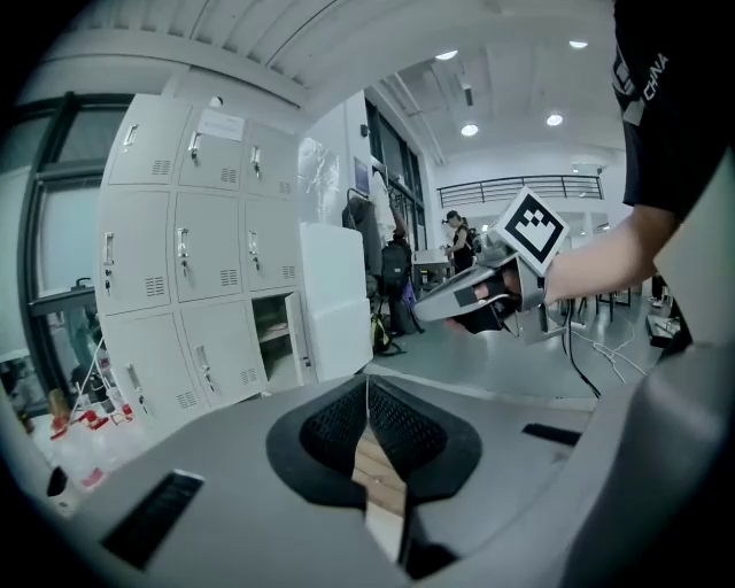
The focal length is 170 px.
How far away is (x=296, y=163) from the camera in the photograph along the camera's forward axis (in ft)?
2.85

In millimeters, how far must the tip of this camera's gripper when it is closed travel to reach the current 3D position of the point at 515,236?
183

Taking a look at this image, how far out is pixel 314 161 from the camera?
105.7cm

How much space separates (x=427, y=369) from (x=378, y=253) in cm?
108.1

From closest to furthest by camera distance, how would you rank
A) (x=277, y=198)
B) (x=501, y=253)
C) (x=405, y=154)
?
(x=501, y=253) → (x=277, y=198) → (x=405, y=154)

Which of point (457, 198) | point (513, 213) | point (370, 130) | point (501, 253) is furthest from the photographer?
point (457, 198)

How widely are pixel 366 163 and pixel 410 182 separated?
303.8 centimetres

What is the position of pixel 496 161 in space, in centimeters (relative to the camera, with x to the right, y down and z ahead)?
(476.7, -482.5, 465.5)

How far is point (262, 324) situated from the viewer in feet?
3.38

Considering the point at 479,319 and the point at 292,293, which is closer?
the point at 479,319

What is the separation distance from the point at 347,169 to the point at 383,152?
2023 mm

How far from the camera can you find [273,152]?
739 millimetres

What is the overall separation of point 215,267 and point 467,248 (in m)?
2.90

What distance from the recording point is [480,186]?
17.248ft

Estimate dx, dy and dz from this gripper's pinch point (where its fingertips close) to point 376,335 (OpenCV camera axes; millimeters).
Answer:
(58, 304, 1256)

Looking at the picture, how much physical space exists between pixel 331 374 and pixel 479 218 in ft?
23.42

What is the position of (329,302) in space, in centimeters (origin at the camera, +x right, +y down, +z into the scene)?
(-23.9, 6.9, 105.5)

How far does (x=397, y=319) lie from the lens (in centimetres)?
191.1

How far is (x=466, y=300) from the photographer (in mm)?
177

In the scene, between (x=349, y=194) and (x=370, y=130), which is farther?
(x=370, y=130)

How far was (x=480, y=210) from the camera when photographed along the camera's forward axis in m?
5.52

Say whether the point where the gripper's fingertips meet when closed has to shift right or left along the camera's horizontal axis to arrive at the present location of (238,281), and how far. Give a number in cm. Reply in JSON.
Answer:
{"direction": "left", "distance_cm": 57.8}

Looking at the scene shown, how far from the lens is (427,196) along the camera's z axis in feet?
17.36

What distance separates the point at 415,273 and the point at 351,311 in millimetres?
1561

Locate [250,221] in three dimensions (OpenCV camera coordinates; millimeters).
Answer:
(-546, -330, 693)

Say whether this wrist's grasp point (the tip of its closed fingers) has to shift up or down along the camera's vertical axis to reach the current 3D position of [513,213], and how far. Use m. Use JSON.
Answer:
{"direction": "up", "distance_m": 0.136}
